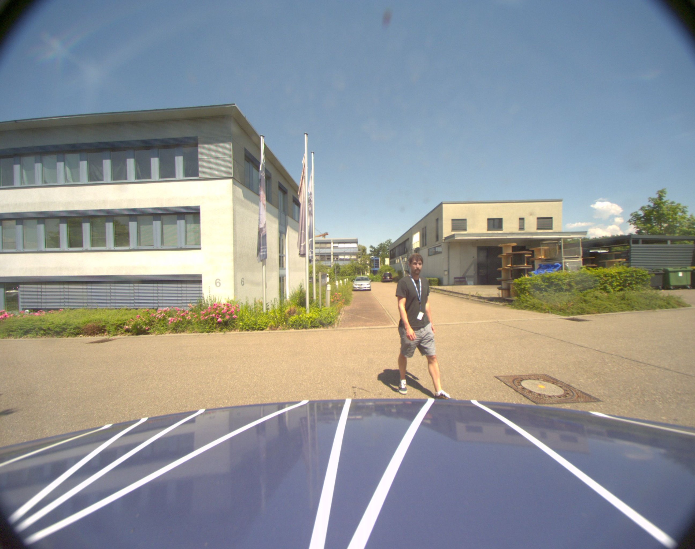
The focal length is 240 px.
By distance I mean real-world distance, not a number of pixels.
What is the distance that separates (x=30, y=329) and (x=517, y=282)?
1771cm

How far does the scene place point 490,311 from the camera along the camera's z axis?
10067mm

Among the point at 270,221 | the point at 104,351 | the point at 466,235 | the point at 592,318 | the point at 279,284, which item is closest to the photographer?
the point at 104,351

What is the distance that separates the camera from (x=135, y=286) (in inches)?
468

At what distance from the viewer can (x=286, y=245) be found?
18.8 m

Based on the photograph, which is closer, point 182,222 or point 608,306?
point 608,306

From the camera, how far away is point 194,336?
7.55 m

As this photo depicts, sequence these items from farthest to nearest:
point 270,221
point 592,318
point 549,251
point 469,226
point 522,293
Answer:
point 469,226 → point 270,221 → point 549,251 → point 522,293 → point 592,318

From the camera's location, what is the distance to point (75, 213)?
11911mm

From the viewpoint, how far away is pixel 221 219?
441 inches

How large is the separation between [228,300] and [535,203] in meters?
30.6

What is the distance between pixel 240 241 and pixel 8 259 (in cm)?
1198

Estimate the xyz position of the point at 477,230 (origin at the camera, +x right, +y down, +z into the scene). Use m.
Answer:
(13.88, -5.01, 26.27)

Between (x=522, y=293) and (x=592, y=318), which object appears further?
(x=522, y=293)

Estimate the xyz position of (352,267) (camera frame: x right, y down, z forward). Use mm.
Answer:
(860, -1869, 49742)

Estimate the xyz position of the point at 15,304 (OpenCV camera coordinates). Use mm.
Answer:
(-20093, 1647, 14707)

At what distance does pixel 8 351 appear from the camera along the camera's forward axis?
22.7 ft

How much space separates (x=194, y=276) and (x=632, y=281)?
18.6 metres

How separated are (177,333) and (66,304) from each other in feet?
32.4

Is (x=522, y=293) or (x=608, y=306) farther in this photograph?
(x=522, y=293)

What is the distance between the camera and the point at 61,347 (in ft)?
23.4

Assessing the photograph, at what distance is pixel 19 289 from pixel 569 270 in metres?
30.3

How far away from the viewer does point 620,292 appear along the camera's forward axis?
404 inches
